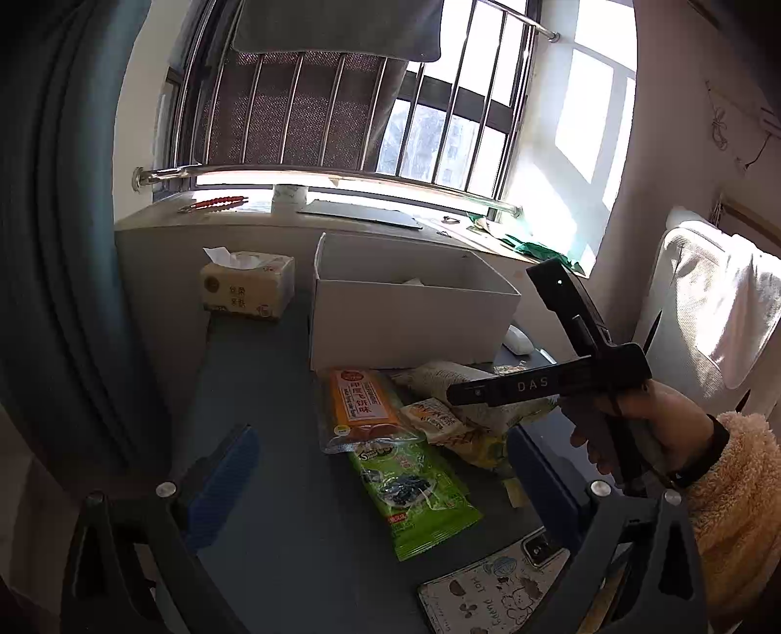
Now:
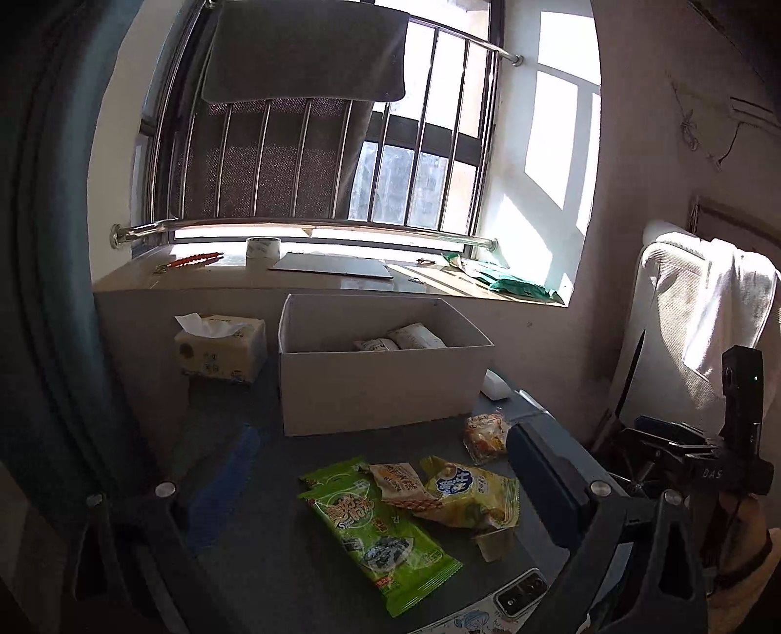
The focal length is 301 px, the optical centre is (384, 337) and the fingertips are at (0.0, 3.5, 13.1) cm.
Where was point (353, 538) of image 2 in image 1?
[372, 470]
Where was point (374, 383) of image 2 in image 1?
[407, 318]
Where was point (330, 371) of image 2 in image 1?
[366, 301]
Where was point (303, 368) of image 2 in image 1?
[339, 295]
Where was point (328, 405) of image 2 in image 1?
[359, 338]
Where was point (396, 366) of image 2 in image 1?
[428, 303]
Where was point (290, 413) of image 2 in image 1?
[318, 347]
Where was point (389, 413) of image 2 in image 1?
[416, 353]
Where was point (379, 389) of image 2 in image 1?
[410, 326]
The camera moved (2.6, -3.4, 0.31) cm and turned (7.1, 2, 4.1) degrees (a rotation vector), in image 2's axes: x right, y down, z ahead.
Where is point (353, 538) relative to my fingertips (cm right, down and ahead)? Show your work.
In image 1: (372, 470)
Lens distortion: too large to triangulate
Depth by eye ≈ 20.7 cm
Right of the camera ≈ -2.6 cm
Down from the camera ≈ 16.7 cm
Offset = (right, down, depth) − fingertips = (-2.6, 16.7, 20.7) − (0.0, 3.5, 13.1) = (-2.6, 13.2, 7.6) cm
Is that point where the fingertips would close? no
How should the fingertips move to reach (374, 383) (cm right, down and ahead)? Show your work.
In image 1: (407, 318)
Lens distortion: small
With the camera's turn undone = (407, 318) rotated by (-7.1, -2, -4.1) degrees = (396, 354)
Shift in y = 354 − 383 = -29 px
Pixels from centre = 354 − 337 = 17 px
Depth = (focal length × move down − pixels from centre × move ahead) / shift = (301 × (-3.4) − 17 × 0.31) / (-29) = (-1023.4 − 5.27) / (-29) = -1028.67 / (-29) = 35.5 cm
Right of the camera = (x − centre x) × depth / focal length = (374 − 384) × 35.5 / 301 = -1.2 cm
Down from the camera = (y − centre y) × depth / focal length = (383 − 337) × 35.5 / 301 = 5.4 cm
Offset = (right, down, depth) − fingertips = (-1.2, 5.4, 35.5) − (0.0, 3.5, 13.1) = (-1.2, 1.9, 22.4) cm
Is that point where the fingertips would close? no
